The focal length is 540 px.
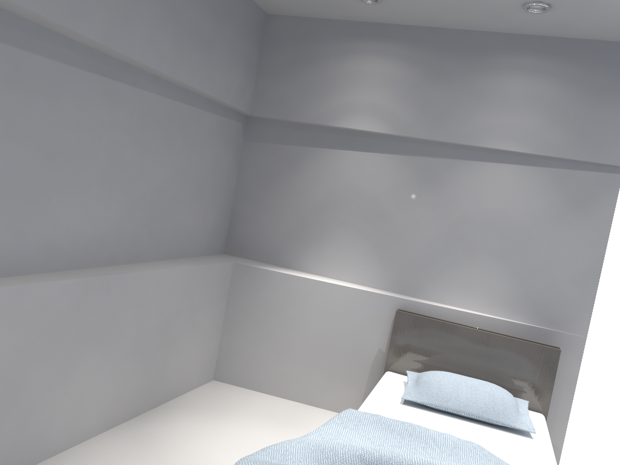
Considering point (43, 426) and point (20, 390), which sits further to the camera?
point (43, 426)

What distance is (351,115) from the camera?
12.6 ft

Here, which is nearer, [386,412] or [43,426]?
[43,426]

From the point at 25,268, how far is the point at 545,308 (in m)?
3.05

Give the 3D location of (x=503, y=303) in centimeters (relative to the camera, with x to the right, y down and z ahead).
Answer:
(130, 47, 359)

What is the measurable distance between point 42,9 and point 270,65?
6.79 feet

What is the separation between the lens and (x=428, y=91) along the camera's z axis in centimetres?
366

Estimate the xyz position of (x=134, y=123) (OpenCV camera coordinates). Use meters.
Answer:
(-0.97, -0.60, 2.96)

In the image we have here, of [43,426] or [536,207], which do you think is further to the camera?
[536,207]

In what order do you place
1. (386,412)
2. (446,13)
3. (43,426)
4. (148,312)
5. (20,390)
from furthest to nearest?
(446,13)
(148,312)
(386,412)
(43,426)
(20,390)

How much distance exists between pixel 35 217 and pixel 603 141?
10.7 ft

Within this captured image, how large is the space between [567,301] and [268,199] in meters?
2.21

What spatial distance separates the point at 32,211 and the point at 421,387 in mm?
2228

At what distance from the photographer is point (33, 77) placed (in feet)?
7.55

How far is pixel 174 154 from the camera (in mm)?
3378

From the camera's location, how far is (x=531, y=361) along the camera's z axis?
3.33 metres

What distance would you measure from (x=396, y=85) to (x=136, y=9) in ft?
5.97

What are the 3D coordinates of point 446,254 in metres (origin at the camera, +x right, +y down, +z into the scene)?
(0.94, 0.15, 3.71)

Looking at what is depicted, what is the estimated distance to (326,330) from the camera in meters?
3.80

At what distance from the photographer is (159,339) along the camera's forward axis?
3280 mm

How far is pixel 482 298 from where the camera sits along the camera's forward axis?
364 centimetres

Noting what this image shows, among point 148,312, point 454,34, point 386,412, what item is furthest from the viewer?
point 454,34

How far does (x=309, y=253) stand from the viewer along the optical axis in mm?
4040
